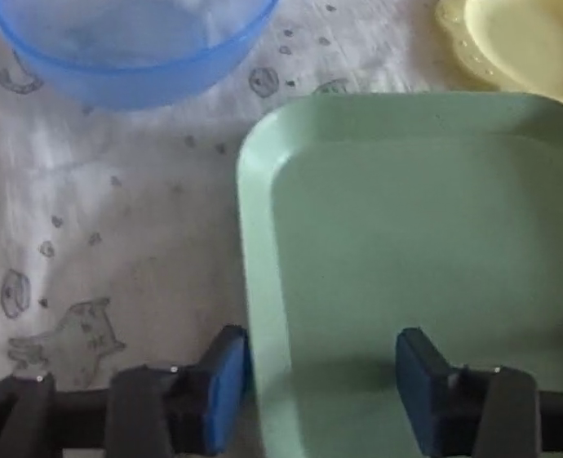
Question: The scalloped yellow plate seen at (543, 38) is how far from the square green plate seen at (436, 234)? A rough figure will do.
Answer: About 13 cm

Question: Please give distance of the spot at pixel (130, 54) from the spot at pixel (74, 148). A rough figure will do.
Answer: About 5 cm

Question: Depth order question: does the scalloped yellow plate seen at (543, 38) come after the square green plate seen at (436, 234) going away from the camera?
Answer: Yes

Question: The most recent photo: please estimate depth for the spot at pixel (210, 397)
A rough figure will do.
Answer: About 11 cm

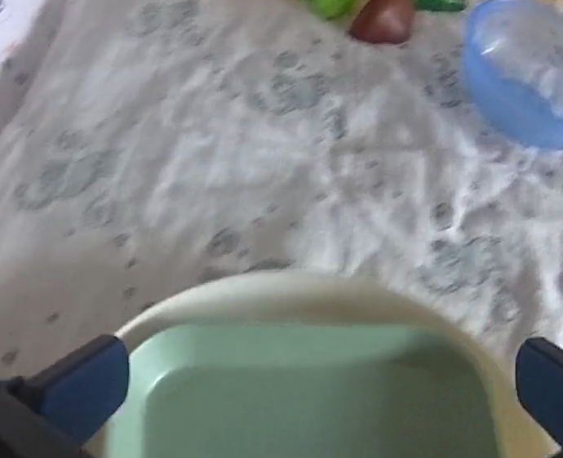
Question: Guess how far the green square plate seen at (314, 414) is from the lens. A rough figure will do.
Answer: About 22 cm

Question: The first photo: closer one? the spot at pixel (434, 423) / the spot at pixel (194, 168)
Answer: The spot at pixel (434, 423)

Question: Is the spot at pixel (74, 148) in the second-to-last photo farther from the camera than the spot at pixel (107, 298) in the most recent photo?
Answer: No

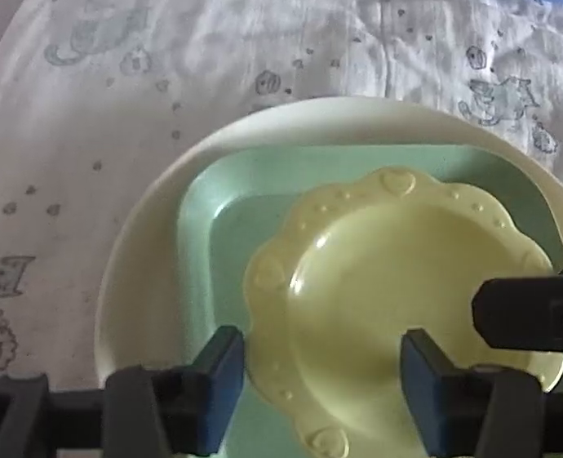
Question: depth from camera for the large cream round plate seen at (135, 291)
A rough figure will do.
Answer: About 19 cm

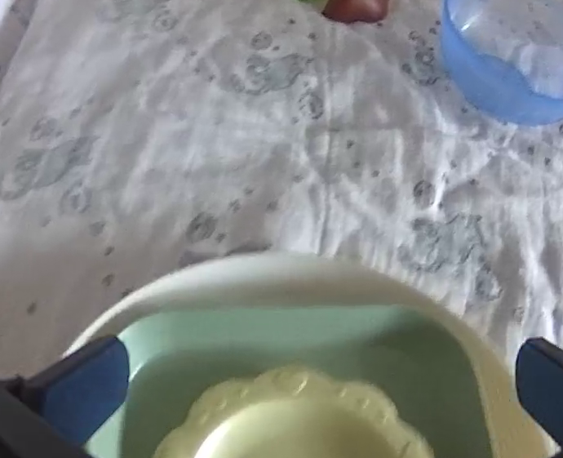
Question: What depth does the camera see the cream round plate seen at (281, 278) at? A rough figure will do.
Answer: About 24 cm

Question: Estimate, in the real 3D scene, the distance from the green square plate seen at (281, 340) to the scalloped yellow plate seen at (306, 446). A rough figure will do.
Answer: About 4 cm

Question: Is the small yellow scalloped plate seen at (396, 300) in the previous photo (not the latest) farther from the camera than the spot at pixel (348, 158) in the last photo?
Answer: No

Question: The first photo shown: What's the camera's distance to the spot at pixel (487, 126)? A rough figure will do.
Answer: About 20 cm

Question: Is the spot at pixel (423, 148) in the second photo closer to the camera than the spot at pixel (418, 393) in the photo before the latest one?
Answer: No

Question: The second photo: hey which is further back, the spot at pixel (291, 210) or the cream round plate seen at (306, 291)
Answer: The spot at pixel (291, 210)

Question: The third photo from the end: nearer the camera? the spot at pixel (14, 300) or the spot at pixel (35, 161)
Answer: The spot at pixel (14, 300)

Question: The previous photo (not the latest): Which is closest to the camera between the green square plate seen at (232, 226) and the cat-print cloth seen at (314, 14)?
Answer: The green square plate

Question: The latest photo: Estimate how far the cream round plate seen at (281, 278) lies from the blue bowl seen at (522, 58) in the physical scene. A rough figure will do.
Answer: About 24 cm

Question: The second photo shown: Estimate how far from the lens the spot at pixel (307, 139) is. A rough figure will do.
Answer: About 31 cm

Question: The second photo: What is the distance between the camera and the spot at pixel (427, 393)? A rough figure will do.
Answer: About 22 cm

